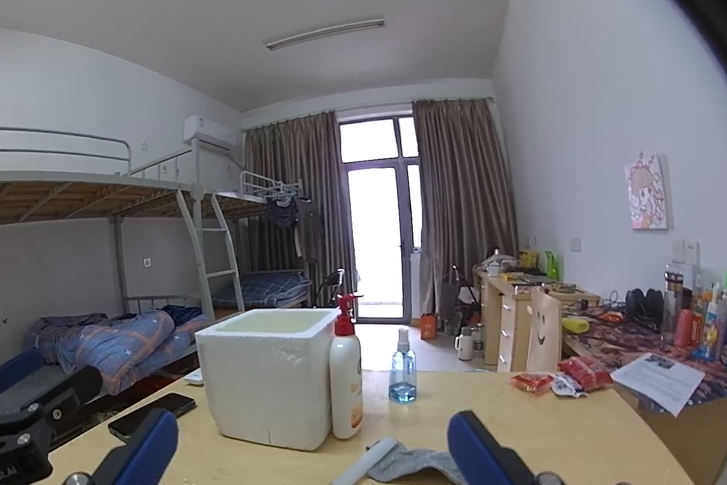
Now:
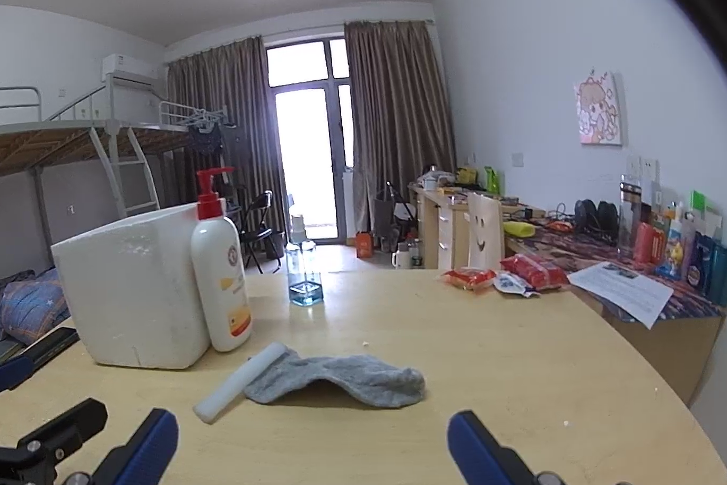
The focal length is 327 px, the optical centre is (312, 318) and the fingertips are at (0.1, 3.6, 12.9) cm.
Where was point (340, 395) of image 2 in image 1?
[438, 478]
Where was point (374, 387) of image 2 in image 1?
[462, 473]
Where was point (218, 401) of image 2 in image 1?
[349, 480]
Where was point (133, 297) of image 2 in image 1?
[277, 392]
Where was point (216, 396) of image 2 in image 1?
[347, 475]
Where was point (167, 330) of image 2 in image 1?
[306, 422]
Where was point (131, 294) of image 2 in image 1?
[276, 390]
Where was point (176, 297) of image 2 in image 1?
[316, 398]
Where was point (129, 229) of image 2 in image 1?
[284, 340]
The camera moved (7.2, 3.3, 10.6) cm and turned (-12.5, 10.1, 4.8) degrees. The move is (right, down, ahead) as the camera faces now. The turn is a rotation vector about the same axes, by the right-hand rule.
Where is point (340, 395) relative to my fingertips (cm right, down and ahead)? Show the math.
Match in image 1: (438, 478)
Lens distortion: too large to triangulate
Depth ≈ 27.5 cm
Right of the camera ≈ 2.4 cm
Down from the camera ≈ 6.7 cm
Offset = (right, down, depth) - fingertips = (2.4, 6.7, 27.5) - (0.1, 3.6, 12.9) = (2.3, 3.1, 14.6) cm
Between the fingers? no
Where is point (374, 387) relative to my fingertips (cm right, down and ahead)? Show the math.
Match in image 1: (462, 473)
Lens distortion: too large to triangulate
Depth ≈ 25.8 cm
Right of the camera ≈ 5.0 cm
Down from the camera ≈ 5.6 cm
Offset = (right, down, depth) - fingertips = (5.0, 5.6, 25.8) - (0.1, 3.6, 12.9) = (4.9, 2.0, 12.9) cm
Between the fingers? no
